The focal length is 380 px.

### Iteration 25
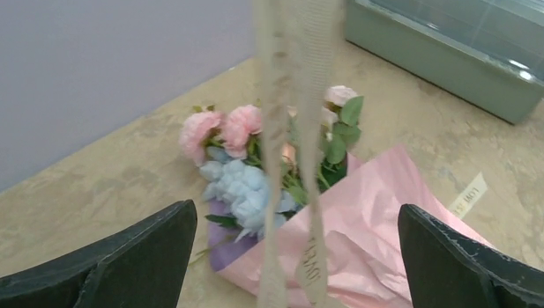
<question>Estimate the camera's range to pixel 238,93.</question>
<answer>68.1 centimetres.</answer>
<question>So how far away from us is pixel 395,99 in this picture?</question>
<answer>Roughly 69.7 centimetres from the viewpoint.</answer>
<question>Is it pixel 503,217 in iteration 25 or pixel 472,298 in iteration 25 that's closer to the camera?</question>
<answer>Pixel 472,298 in iteration 25 sits closer.</answer>

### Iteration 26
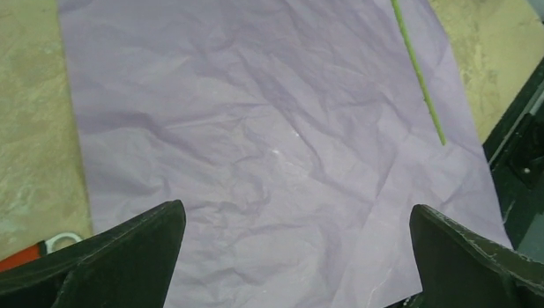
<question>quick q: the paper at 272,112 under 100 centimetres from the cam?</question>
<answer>Yep.</answer>
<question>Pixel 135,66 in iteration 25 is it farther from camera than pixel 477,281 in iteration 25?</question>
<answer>Yep.</answer>
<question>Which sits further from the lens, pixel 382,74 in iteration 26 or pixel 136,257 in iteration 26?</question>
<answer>Pixel 382,74 in iteration 26 is more distant.</answer>
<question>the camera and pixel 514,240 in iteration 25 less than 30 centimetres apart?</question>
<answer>Nope.</answer>
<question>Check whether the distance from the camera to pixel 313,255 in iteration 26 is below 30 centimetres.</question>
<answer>Nope.</answer>
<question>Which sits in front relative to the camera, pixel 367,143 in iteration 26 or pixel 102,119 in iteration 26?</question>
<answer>Looks like pixel 102,119 in iteration 26.</answer>
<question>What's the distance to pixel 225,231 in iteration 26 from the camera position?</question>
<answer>44.3 centimetres.</answer>
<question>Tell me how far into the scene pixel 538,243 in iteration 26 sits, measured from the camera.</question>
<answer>Estimated at 58.6 centimetres.</answer>
